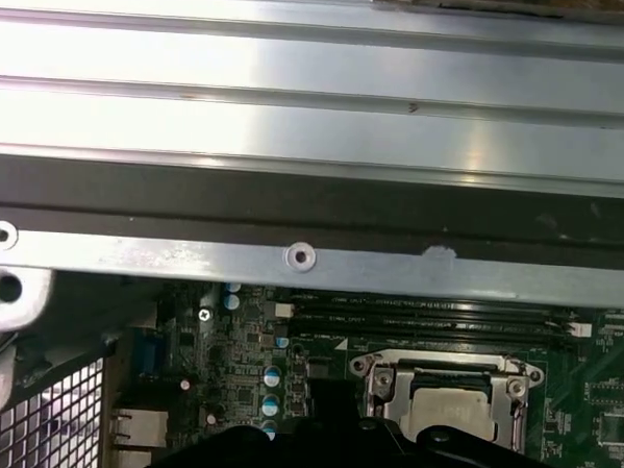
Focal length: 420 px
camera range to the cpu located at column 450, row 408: 209 mm
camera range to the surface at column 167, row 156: 240 mm
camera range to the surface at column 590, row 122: 249 mm
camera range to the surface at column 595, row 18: 245 mm
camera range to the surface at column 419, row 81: 247 mm
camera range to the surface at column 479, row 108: 248 mm
